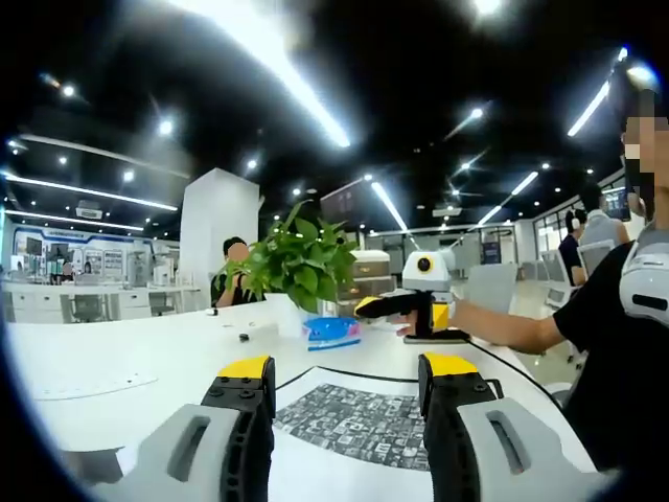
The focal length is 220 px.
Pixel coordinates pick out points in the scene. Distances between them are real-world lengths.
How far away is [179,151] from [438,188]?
16.891 ft

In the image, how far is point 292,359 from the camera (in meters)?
0.411

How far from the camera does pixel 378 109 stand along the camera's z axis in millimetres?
2385

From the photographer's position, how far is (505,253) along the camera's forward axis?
4.773 m

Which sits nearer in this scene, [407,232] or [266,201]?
[266,201]

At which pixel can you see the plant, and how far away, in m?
[298,261], 0.487 m

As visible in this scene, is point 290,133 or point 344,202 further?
point 290,133

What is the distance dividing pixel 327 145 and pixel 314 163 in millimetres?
530

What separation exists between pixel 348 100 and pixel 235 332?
269.4cm

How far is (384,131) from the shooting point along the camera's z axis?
2.833 metres

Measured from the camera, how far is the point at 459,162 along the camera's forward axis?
3.473 m

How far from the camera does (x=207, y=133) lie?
7.648 feet

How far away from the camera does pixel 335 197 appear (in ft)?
6.148

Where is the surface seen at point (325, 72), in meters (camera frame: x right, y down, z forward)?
(-0.190, -1.930, 1.761)

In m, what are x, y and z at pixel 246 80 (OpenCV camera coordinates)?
(-1.061, -1.898, 1.673)

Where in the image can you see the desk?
(125, 361)

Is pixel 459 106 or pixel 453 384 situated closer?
pixel 453 384

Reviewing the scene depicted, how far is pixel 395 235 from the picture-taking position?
5638 millimetres

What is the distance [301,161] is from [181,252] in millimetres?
2589
